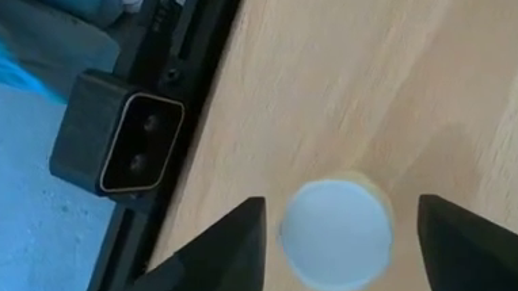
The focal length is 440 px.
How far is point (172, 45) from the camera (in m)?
0.200
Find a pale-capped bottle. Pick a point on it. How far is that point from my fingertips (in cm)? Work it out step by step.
Where the fingertips would meet: pixel (349, 218), depth ≈ 10.9 cm
Pale-capped bottle: pixel (336, 236), depth ≈ 10.3 cm
Ahead = object depth - fingertip depth = 10.3 - 10.9 = -0.6 cm
Right of the fingertips ≈ -0.3 cm
Down from the fingertips ≈ 0.3 cm
Straight-line distance = √(ahead² + right² + down²) = √((-0.6)² + (-0.3)² + 0.3²) = 0.7 cm
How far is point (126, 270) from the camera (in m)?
0.216
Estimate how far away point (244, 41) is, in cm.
17.0
